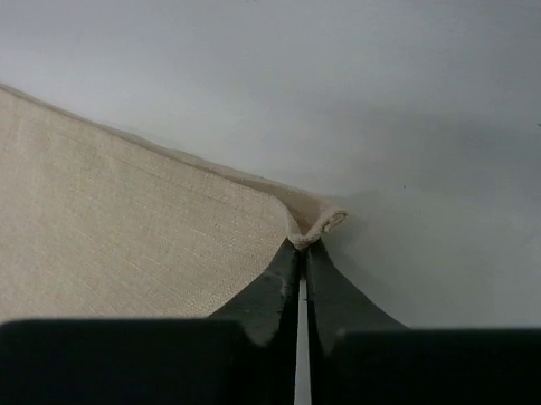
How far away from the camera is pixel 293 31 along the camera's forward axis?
17.3 cm

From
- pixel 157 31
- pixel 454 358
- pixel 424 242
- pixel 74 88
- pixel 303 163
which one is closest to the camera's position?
pixel 454 358

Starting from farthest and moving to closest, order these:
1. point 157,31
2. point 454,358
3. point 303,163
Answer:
point 157,31 → point 303,163 → point 454,358

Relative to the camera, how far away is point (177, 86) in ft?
0.67

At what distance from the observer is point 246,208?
171mm

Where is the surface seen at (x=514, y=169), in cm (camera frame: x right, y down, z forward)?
(7.3, -1.0, 12.4)

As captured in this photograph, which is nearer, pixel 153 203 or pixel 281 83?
pixel 281 83

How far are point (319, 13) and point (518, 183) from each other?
3.84 inches

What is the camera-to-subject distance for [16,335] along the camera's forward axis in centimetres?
3.7

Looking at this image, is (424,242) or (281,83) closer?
(424,242)

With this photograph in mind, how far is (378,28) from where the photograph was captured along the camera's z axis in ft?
0.50

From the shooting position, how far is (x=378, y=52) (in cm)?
15.2

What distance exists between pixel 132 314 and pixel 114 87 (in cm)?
11.3

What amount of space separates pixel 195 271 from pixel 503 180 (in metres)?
0.12

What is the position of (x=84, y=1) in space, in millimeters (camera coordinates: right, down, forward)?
(-105, -114, 251)

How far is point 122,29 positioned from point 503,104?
0.19 metres

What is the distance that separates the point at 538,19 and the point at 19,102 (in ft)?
0.90

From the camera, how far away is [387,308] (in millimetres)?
140

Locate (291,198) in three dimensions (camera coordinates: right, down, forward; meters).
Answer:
(0.008, -0.002, 0.161)

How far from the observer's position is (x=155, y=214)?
0.651 feet

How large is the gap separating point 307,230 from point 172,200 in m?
0.07

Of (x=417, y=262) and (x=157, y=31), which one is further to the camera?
(x=157, y=31)

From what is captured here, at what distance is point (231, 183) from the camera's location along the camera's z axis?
177mm
